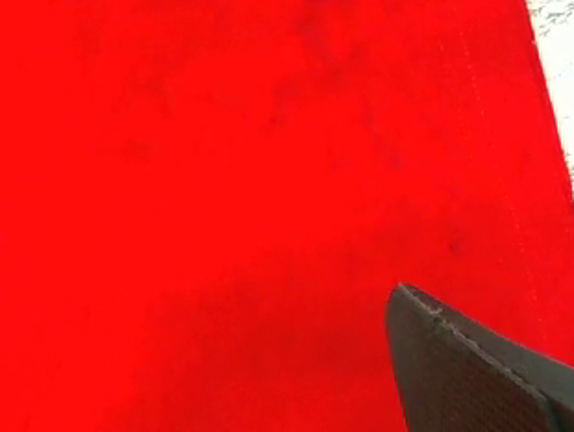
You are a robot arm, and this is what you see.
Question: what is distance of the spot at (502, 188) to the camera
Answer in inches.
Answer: 9.1 in

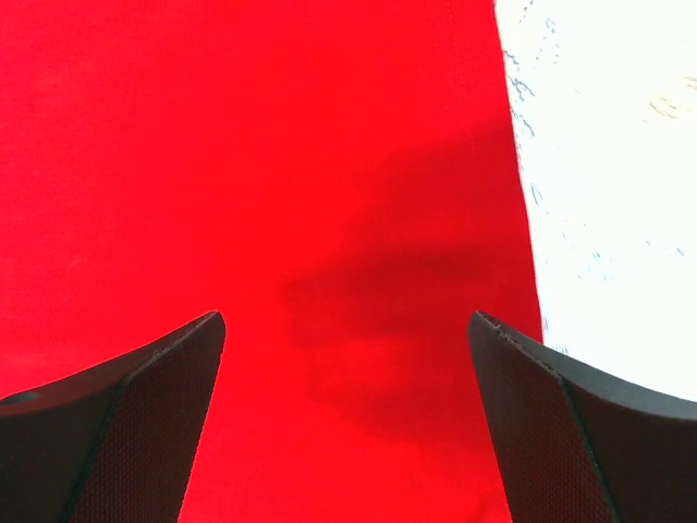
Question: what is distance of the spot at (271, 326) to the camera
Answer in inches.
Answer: 7.1 in

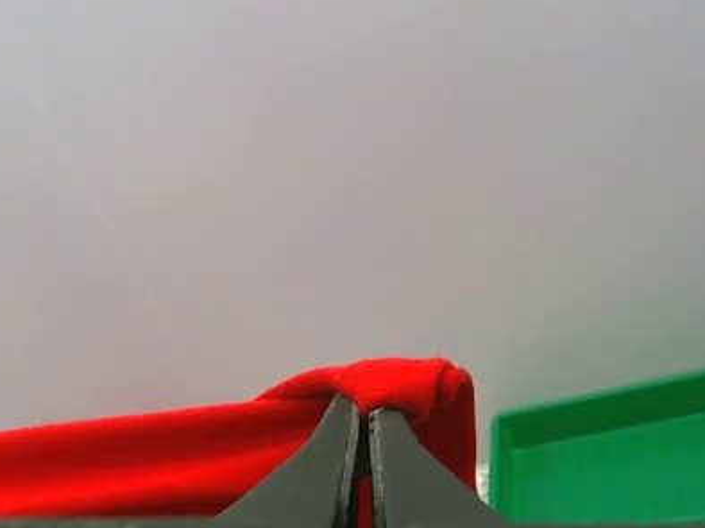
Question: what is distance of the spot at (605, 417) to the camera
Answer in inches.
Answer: 35.8 in

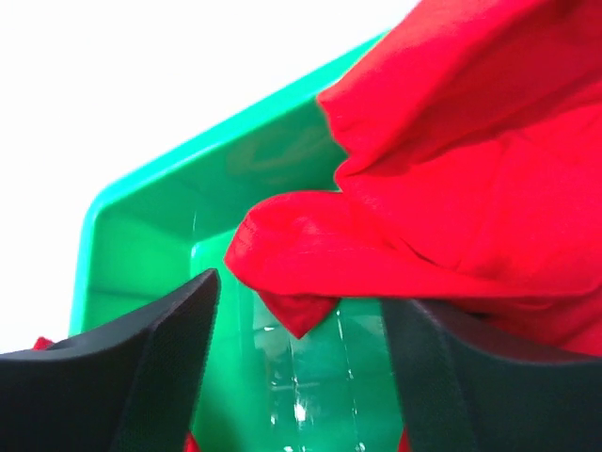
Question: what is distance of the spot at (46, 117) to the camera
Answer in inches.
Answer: 16.6 in

